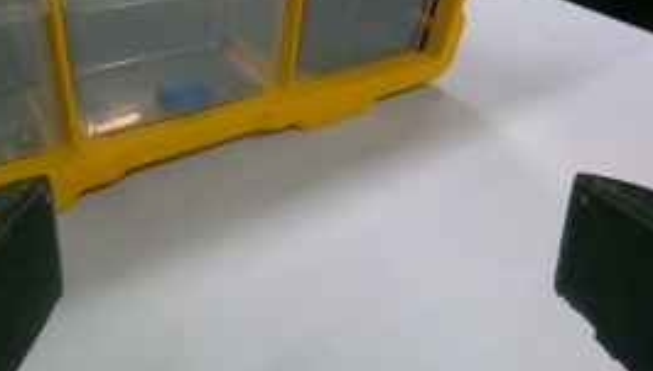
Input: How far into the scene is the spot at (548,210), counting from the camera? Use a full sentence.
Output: The z-distance from the camera to the spot at (548,210) is 11.7 inches.
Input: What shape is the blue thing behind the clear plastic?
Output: It looks roundish or oval.
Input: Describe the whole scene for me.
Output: A yellow-framed unit with clear compartments stands on a white surface, and a small blue object can be seen inside one of them. Two dark gripper fingers come in from the left and right edges, with nothing between them but the bare surface in front of the unit.
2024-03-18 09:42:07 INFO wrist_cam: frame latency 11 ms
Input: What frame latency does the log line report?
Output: The log line reports a frame latency of 11 ms.
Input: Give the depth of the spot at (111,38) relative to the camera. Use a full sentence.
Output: The picture puts the spot at (111,38) at a depth of 8.6 inches.
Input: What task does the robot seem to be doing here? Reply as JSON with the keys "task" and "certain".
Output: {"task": "possibly reaching toward a storage unit or something inside it", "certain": false}
